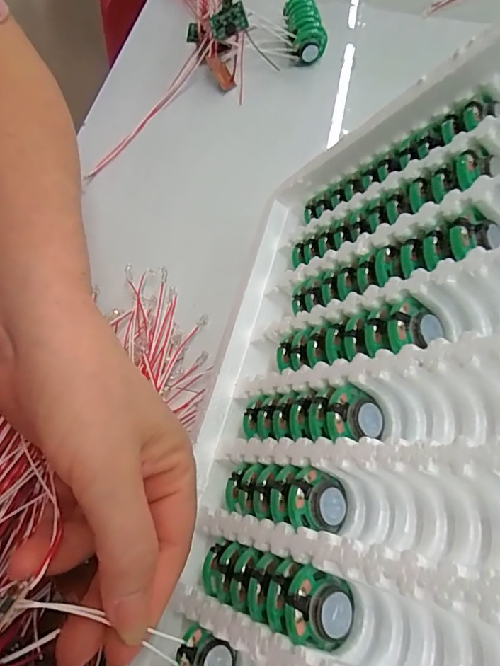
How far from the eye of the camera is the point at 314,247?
0.791ft

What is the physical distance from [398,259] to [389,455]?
8.2cm

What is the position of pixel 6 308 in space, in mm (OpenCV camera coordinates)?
(-98, -10, 171)

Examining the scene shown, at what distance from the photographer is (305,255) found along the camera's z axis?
243 mm

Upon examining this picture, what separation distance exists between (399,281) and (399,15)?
385mm

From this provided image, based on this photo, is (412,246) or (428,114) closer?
(412,246)

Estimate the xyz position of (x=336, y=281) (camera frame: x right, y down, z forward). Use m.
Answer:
(0.039, -0.024, 0.208)

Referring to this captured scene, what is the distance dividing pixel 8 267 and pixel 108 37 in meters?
1.233

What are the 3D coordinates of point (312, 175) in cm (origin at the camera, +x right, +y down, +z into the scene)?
(3.6, -9.2, 26.4)

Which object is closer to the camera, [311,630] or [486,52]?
[311,630]

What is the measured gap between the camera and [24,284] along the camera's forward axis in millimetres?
169

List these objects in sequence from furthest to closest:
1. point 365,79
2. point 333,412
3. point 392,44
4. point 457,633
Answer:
point 365,79, point 392,44, point 333,412, point 457,633

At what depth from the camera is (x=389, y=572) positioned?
0.409ft

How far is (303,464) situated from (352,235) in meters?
0.113

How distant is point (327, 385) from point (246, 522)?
0.065 meters

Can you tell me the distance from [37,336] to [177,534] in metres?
0.097

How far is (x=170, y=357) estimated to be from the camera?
25.6 centimetres

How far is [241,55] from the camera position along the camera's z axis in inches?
14.60

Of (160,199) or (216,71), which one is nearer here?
(216,71)

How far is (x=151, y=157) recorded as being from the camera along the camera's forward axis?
481mm

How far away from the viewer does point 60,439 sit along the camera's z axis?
154 millimetres

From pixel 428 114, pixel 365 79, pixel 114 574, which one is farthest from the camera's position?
pixel 365 79

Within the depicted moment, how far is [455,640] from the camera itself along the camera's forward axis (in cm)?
12.2
